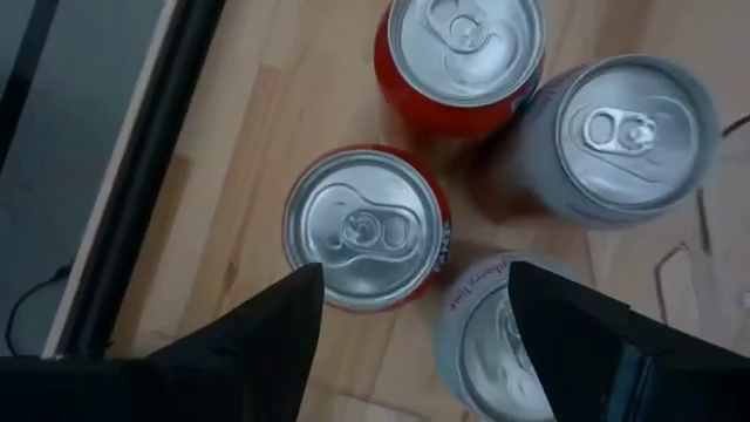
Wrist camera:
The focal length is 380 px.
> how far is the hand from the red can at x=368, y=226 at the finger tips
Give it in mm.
27 mm.
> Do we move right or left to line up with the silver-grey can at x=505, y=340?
Right.
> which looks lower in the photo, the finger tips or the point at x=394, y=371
The point at x=394, y=371.
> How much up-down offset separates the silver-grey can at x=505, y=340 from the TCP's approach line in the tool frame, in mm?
Down 26 mm.
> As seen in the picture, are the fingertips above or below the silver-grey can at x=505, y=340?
Above.
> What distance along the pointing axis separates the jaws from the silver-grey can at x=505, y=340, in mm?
7 mm.
